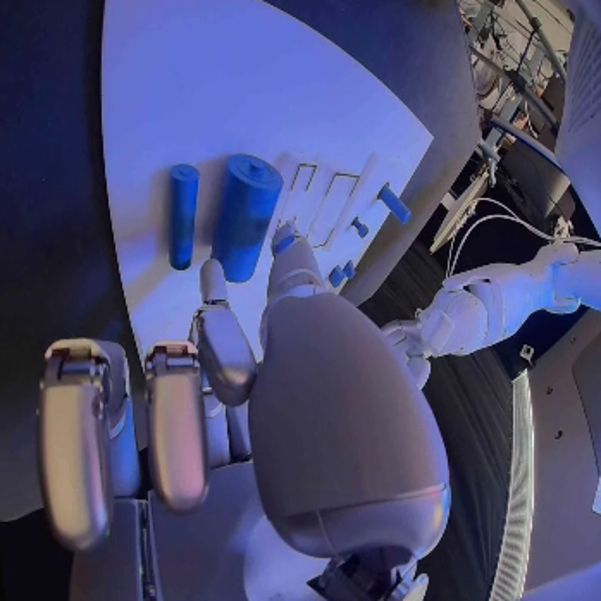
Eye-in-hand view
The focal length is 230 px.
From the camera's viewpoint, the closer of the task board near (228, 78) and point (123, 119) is point (123, 119).
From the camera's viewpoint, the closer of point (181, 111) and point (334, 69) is point (181, 111).
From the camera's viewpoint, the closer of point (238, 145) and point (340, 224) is point (238, 145).
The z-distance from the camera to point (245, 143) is 4.8 inches.
